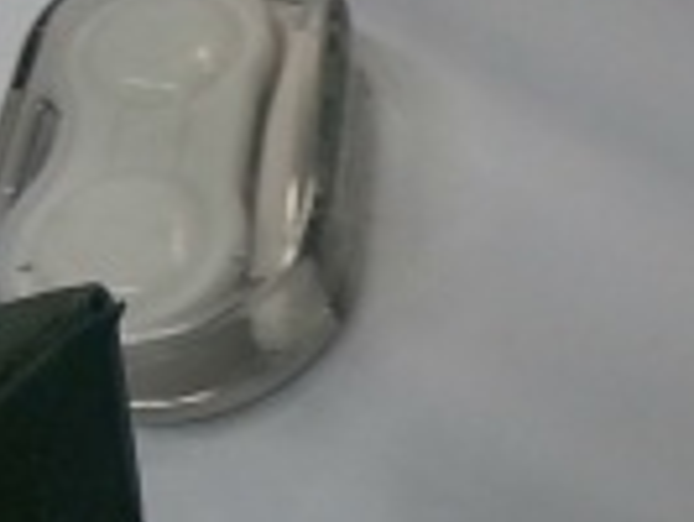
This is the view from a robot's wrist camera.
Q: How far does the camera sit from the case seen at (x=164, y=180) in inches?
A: Depth: 5.1 inches.
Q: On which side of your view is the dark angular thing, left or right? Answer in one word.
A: Left
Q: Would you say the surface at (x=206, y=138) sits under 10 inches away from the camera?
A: yes
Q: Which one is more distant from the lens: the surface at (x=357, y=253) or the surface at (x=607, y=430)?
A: I think the surface at (x=357, y=253).
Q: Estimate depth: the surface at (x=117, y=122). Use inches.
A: It's 5.4 inches away.
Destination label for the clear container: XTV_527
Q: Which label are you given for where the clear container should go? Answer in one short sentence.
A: The clear container should go to XTV_527.
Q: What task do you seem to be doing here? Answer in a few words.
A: Possibly handling a clear plastic case
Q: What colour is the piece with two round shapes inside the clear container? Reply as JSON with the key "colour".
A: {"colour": "white"}
